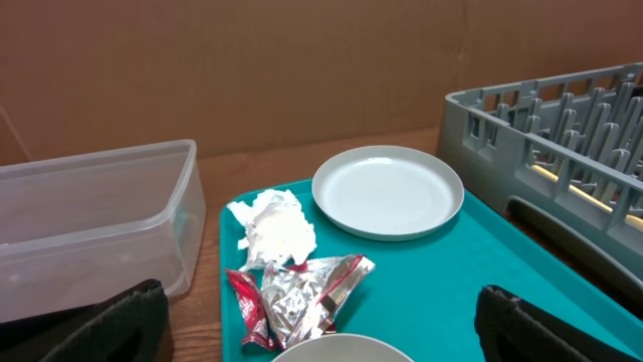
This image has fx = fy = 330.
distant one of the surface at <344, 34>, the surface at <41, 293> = The surface at <344, 34>
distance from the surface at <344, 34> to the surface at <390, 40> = 81 millimetres
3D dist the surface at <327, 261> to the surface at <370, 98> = 375 millimetres
